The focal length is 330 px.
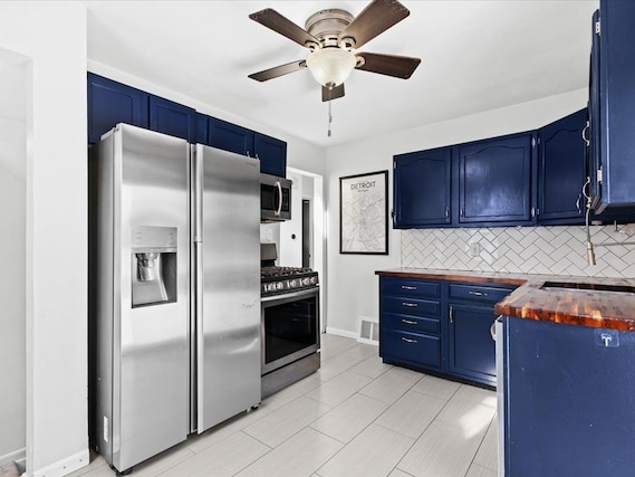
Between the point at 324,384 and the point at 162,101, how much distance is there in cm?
274

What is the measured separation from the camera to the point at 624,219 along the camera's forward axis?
2.22 meters

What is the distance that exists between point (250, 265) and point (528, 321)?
1.73 m

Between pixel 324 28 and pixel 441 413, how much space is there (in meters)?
2.75

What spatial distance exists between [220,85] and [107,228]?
1629mm

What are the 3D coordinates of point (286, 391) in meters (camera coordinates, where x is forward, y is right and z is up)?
(2.84, -0.27, -1.33)

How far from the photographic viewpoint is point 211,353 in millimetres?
2155

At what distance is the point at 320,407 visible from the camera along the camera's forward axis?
256cm

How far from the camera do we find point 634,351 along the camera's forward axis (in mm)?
1208

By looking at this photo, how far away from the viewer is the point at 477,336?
9.51 feet

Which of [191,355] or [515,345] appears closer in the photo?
[515,345]

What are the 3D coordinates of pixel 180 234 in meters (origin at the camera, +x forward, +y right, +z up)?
(2.00, -0.85, 0.03)

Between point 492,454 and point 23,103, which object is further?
point 23,103

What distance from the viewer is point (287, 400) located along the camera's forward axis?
8.78 feet

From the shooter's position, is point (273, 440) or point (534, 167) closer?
point (273, 440)

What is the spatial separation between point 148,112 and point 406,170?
2.53m

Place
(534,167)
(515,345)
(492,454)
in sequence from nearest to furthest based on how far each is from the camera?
(515,345), (492,454), (534,167)

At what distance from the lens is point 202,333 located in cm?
211

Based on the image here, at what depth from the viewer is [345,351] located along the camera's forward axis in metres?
3.88

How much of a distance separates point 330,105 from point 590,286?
101 inches

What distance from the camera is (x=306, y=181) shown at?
528cm

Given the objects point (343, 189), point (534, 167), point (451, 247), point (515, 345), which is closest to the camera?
point (515, 345)

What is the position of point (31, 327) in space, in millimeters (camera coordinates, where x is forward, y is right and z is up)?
(1644, -1459, -456)
